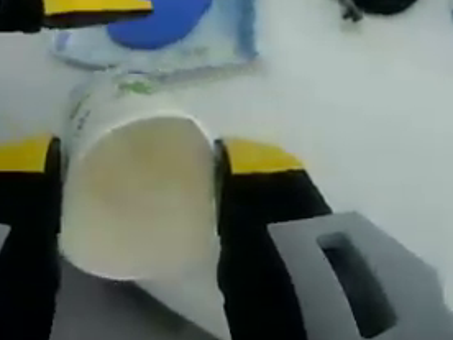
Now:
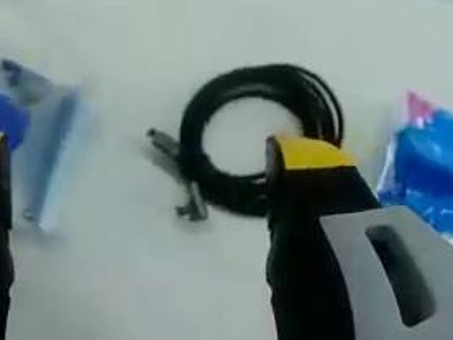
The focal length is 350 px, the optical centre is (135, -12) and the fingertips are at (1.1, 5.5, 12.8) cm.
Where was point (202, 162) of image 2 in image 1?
out of view
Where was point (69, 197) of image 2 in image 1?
[264, 31]
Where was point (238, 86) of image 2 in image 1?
out of view
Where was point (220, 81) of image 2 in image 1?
out of view
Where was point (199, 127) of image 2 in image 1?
out of view
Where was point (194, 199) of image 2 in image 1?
[351, 7]
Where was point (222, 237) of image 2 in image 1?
[377, 32]
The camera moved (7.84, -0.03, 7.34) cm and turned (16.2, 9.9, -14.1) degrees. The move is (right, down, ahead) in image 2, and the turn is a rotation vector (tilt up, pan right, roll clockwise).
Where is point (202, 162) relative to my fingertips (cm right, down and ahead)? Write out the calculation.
Match in image 1: out of view, so can't triangulate
Depth by eye ≈ 18.0 cm
Right of the camera ≈ 3.8 cm
Down from the camera ≈ 10.0 cm
Offset = (right, down, depth) − fingertips = (3.8, 10.0, 18.0) − (1.1, 5.5, 12.8) = (2.7, 4.5, 5.2) cm
Between the fingers? no
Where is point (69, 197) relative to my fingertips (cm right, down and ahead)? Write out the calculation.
Match in image 1: (264, 31)
Lens distortion: too large to triangulate
Depth by eye ≈ 18.6 cm
Right of the camera ≈ -4.1 cm
Down from the camera ≈ 13.0 cm
Offset = (right, down, depth) − fingertips = (-4.1, 13.0, 18.6) − (1.1, 5.5, 12.8) = (-5.2, 7.5, 5.8) cm
Between the fingers? no
